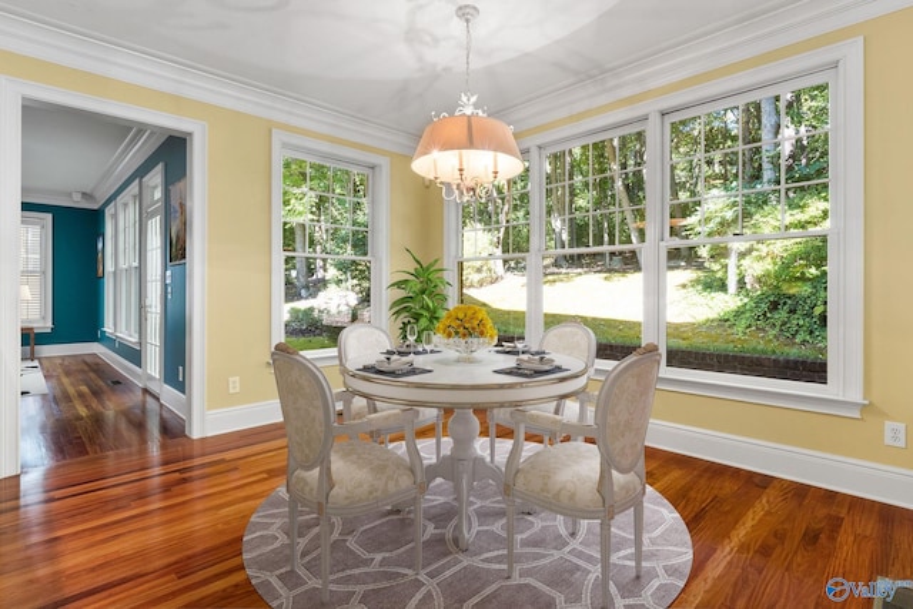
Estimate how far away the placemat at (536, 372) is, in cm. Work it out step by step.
Edges: (493, 372), (569, 370)
Real size ≈ 34.3 cm
Size in pixels = √((569 - 493)² + (372 - 370)²) = 76 px
Focal length ≈ 470 px
Distance from the camera = focal length × real size / size in pixels = 470 × 34.3 / 76 = 212.1 cm
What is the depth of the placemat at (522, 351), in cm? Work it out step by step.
Edges: (494, 351), (550, 352)
Real size ≈ 33.0 cm
Size in pixels = √((550 - 494)² + (352 - 351)²) = 56 px
Distance from the camera = focal length × real size / size in pixels = 470 × 33.0 / 56 = 277.0 cm
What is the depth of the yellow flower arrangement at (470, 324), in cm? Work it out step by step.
Edges: (435, 328), (497, 334)
Real size ≈ 32.1 cm
Size in pixels = √((497 - 435)² + (334 - 328)²) = 62 px
Distance from the camera = focal length × real size / size in pixels = 470 × 32.1 / 62 = 243.3 cm
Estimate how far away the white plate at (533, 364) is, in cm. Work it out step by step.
Edges: (516, 364), (555, 363)
Real size ≈ 18.5 cm
Size in pixels = √((555 - 516)² + (364 - 363)²) = 39 px
Distance from the camera = focal length × real size / size in pixels = 470 × 18.5 / 39 = 222.9 cm
